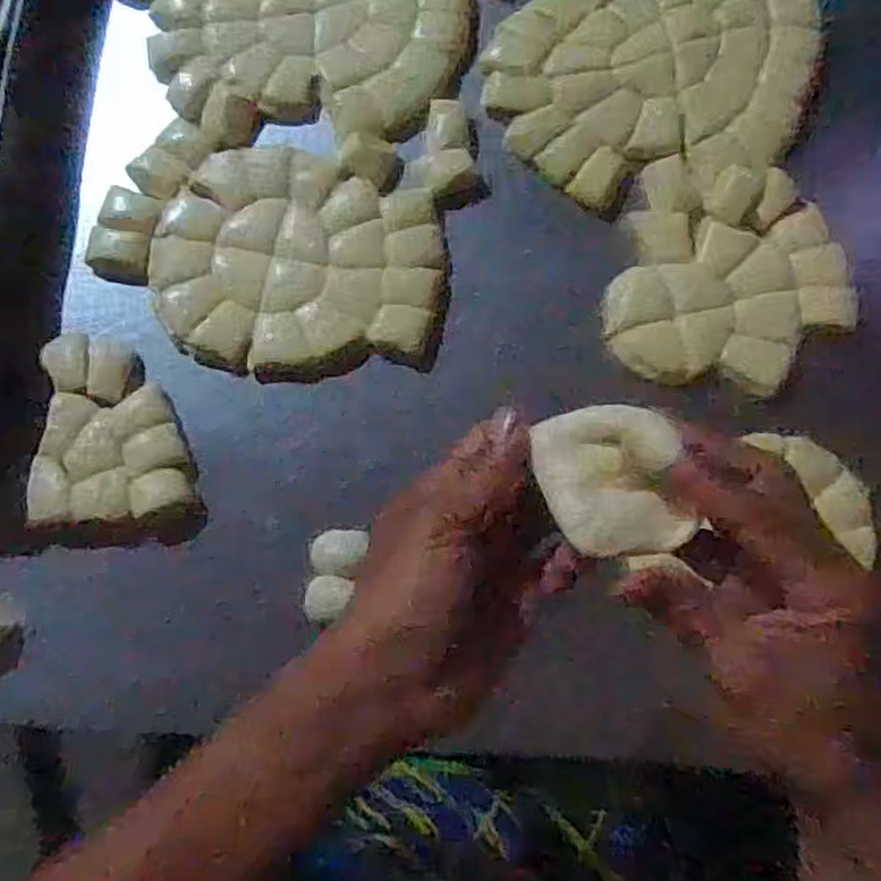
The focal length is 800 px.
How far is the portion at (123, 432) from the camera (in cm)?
53.8
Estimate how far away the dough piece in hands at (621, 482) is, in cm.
32.1
